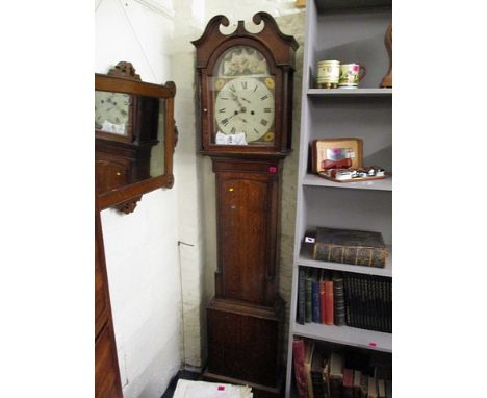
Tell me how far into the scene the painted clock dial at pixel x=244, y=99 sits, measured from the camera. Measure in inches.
82.8 in
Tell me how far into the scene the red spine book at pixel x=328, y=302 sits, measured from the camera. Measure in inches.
81.8 in
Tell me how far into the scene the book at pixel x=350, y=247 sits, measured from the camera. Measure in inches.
77.2 in
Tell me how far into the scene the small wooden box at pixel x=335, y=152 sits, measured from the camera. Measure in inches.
81.9 in
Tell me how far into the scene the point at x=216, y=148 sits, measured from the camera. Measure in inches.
85.1 in
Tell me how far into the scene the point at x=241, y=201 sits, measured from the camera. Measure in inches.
87.7 in
